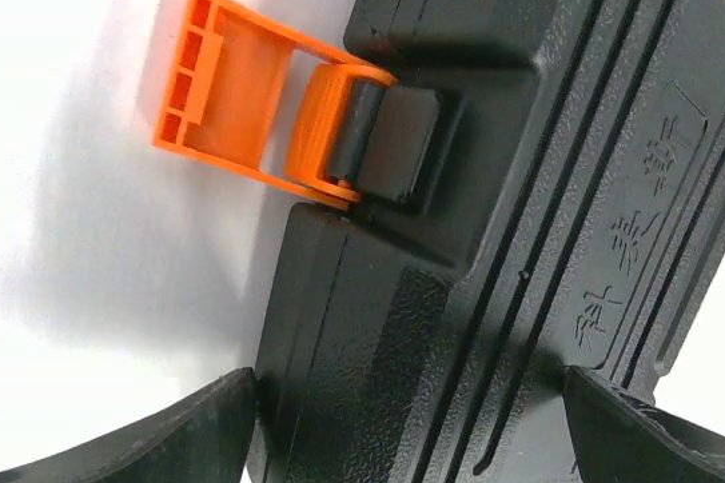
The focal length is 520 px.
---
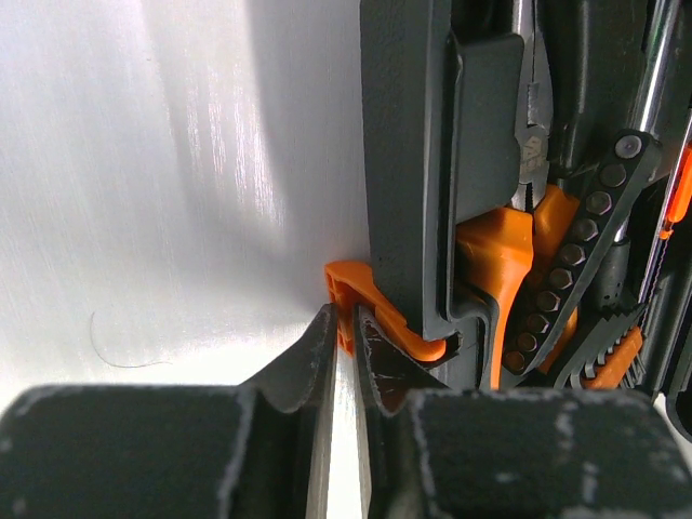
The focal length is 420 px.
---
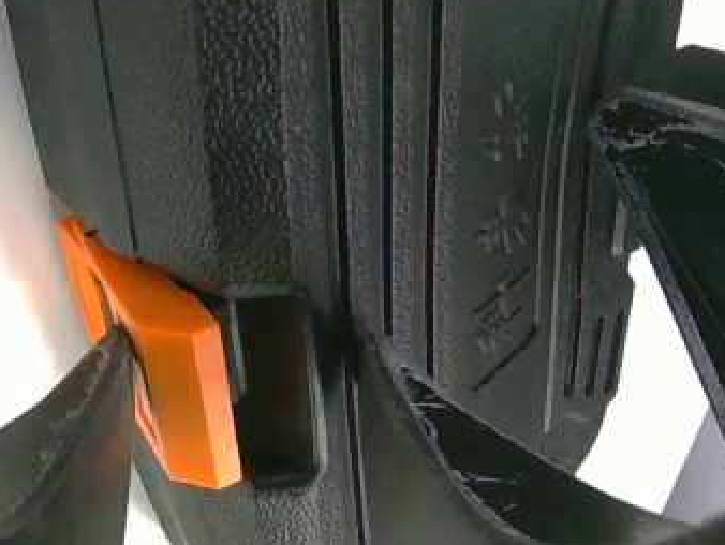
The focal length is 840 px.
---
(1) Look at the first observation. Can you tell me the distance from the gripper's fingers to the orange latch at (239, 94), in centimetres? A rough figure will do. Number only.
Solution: 9
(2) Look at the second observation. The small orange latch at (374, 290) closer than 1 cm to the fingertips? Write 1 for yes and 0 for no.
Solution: 0
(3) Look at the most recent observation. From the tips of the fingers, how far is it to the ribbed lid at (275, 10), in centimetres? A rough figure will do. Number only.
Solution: 6
